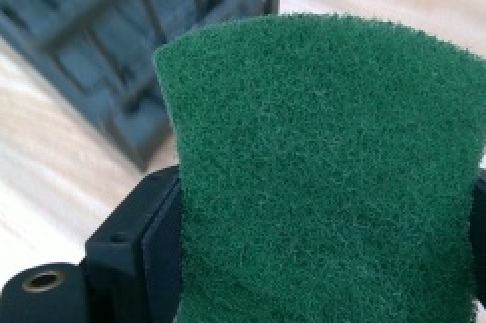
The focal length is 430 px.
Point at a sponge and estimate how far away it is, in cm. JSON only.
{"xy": [332, 107], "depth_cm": 8.2}
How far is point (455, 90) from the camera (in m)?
0.083
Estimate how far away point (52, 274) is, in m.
0.066
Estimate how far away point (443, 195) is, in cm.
8.2
